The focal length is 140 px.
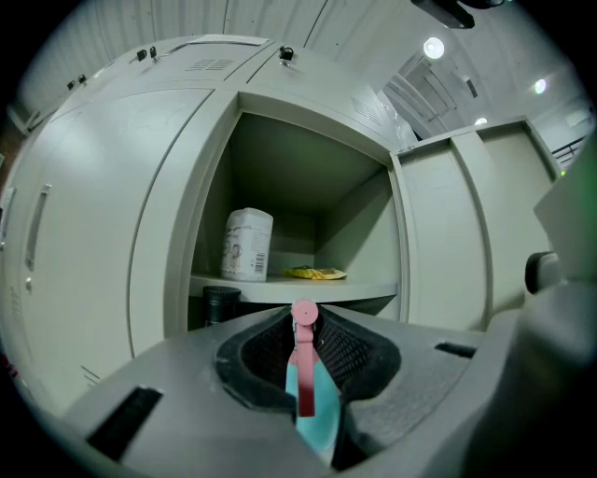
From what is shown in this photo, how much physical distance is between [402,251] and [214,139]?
26.4 cm

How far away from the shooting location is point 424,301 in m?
0.14

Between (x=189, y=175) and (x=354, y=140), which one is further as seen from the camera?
(x=354, y=140)

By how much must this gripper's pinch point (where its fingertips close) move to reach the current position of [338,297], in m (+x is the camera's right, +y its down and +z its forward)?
(0.039, 0.021, 0.056)

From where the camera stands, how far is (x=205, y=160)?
0.331 ft

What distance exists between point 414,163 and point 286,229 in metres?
0.44

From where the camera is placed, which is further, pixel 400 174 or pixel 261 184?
pixel 261 184

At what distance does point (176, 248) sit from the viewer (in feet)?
0.27

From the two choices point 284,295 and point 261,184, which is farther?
point 261,184

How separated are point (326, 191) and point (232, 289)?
34.8 centimetres

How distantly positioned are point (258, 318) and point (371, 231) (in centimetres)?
28.5

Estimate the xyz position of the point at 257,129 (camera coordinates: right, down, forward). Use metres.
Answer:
(-0.069, -0.177, 0.192)

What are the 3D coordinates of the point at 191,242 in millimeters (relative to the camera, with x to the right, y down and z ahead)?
(-88, 4, 98)

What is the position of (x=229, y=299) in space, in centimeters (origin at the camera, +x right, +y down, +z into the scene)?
(-5.9, 5.1, 10.5)

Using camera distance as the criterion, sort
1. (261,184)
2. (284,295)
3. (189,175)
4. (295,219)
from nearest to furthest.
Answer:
1. (189,175)
2. (284,295)
3. (261,184)
4. (295,219)

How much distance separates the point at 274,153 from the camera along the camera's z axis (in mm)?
251

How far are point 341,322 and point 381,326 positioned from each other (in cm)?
2.3

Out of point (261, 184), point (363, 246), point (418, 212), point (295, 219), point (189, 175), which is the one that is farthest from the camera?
point (295, 219)

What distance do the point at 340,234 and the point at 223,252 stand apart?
12.77 inches

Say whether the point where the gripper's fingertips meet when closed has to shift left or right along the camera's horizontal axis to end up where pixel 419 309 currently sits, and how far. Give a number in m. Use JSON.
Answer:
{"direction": "right", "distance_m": 0.150}

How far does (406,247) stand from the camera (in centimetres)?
16.8

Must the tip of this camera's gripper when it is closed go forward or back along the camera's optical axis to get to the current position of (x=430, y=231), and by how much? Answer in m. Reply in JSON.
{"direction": "forward", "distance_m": 0.043}

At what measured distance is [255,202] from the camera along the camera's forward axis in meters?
0.47

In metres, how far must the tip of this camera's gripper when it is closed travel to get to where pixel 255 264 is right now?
0.07

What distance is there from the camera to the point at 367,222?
30.4 cm

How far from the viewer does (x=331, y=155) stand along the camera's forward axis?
9.60 inches

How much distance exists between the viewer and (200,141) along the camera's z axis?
0.09 m
